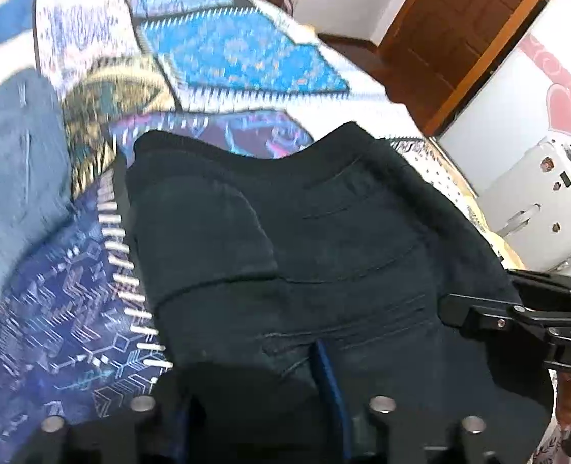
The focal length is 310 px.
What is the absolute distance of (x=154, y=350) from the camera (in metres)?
0.13

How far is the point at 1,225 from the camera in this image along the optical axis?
0.609 ft

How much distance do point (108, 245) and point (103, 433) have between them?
4.84 inches

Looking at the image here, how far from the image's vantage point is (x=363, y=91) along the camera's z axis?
43.6 centimetres

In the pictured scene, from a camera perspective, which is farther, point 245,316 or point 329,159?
point 329,159

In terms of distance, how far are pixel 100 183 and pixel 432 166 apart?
40.4 centimetres

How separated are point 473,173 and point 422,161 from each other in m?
1.12

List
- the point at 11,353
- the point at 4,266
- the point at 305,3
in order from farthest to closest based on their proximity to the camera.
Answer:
the point at 305,3 → the point at 4,266 → the point at 11,353

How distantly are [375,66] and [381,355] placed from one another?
7.293ft

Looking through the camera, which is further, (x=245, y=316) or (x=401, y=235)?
(x=401, y=235)

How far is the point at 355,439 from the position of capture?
6.1 centimetres

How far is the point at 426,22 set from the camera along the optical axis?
5.290 ft

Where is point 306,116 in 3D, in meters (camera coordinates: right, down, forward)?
(0.026, -0.139, 0.356)

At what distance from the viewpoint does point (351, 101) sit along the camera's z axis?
0.41 metres

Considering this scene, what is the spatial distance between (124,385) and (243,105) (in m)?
0.29

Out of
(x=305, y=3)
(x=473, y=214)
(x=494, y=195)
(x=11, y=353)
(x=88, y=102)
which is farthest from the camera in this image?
(x=305, y=3)

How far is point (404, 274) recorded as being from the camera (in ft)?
0.52

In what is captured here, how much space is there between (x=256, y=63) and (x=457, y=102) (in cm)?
119.4

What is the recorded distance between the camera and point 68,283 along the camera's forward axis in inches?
5.56

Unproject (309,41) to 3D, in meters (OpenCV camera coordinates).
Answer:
(0.046, -0.327, 0.464)

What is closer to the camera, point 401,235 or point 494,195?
point 401,235

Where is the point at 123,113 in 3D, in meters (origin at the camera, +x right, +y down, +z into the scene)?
(-0.140, -0.109, 0.238)

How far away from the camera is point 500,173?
1.12m
